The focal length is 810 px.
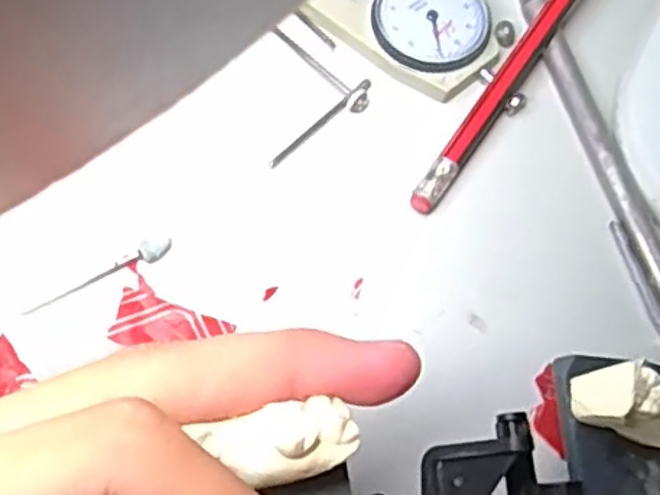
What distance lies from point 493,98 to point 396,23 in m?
0.039

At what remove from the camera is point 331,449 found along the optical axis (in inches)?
6.20

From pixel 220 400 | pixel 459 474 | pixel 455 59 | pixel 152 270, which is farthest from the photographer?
pixel 455 59

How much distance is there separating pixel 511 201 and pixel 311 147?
0.064m

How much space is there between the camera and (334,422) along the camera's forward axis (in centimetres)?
15.7

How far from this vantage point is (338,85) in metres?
0.259

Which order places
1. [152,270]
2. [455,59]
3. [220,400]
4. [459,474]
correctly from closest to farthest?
1. [220,400]
2. [459,474]
3. [152,270]
4. [455,59]

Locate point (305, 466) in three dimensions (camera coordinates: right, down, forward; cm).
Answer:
(-0.5, 4.2, 15.6)

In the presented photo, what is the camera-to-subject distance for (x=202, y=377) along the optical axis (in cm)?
15.2

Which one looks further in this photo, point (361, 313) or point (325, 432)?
point (361, 313)

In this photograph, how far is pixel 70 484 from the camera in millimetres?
120

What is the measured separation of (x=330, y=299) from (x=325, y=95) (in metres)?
0.067

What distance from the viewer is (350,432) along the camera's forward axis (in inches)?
6.25

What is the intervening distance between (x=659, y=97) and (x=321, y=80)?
0.105 meters

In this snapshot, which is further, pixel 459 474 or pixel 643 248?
pixel 643 248

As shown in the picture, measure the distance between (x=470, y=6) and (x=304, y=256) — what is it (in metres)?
0.100

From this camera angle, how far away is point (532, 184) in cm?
25.6

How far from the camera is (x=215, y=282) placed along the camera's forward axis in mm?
234

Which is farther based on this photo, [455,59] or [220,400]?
[455,59]

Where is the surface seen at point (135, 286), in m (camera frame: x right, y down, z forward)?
(-0.057, 0.011, 0.230)

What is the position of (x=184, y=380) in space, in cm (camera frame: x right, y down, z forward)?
(-2.8, 2.5, 15.1)

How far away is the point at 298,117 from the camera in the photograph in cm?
25.4

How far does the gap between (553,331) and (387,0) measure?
0.116 meters
